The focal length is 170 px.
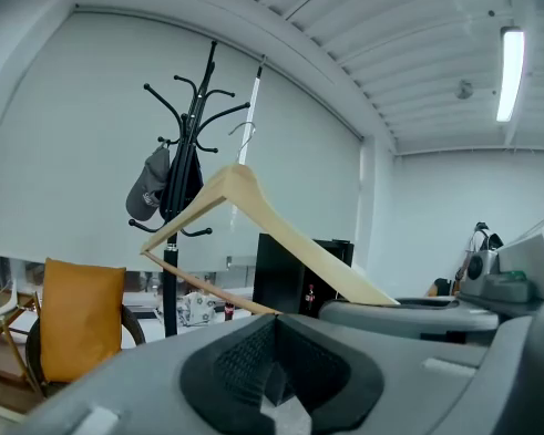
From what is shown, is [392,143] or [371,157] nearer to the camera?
[371,157]

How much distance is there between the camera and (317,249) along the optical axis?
0.400 ft

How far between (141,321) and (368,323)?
128.1cm

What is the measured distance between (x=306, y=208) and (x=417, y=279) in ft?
7.97

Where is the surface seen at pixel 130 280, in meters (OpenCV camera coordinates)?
(-1.050, 0.442, 0.962)

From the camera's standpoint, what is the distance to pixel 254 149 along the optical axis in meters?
1.24

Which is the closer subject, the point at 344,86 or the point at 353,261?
the point at 344,86

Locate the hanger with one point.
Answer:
(254, 213)

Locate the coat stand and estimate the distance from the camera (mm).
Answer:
(192, 131), 534 mm

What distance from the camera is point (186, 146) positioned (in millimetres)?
533

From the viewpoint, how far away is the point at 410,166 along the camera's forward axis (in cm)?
251.8

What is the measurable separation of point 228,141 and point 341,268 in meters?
1.21

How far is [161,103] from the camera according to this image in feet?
2.73

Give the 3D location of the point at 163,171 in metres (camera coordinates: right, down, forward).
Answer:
(-0.375, -0.168, 0.520)

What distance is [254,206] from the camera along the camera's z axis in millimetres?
164

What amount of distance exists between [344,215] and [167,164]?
1.91 metres

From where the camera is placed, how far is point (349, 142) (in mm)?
2096

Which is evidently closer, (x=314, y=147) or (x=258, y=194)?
(x=258, y=194)

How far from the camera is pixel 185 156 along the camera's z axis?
53.1cm
